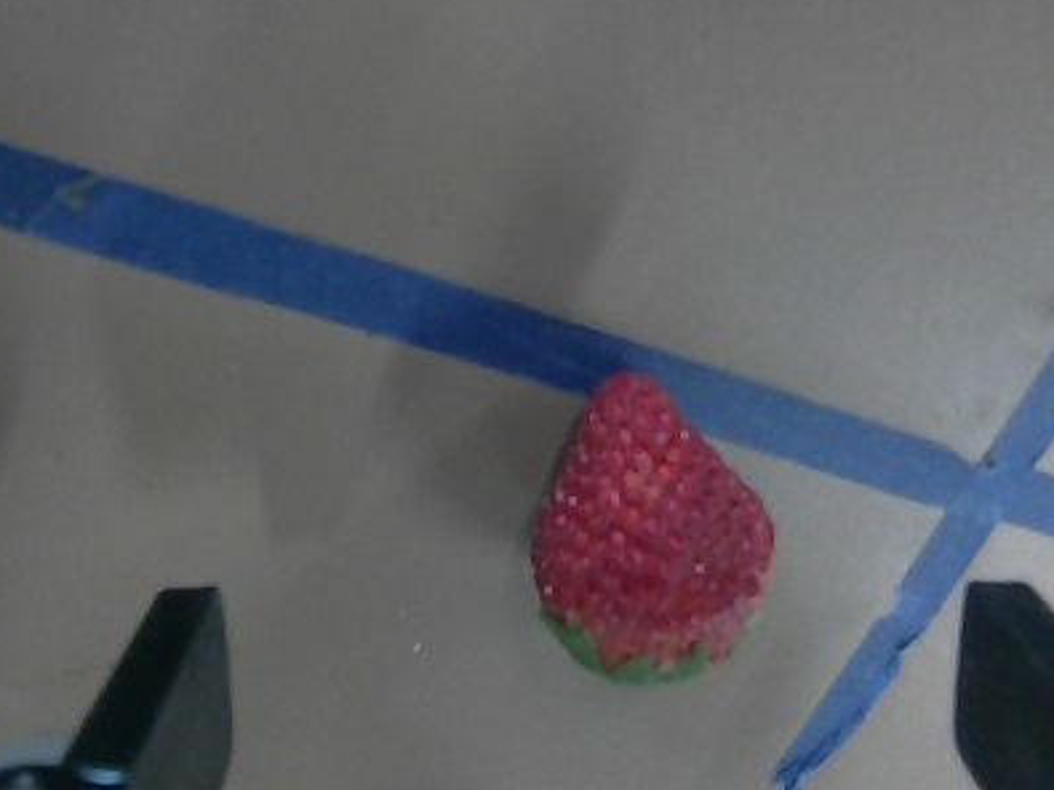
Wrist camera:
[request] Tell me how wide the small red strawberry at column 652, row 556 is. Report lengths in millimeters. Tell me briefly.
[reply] Somewhere near 30 mm.
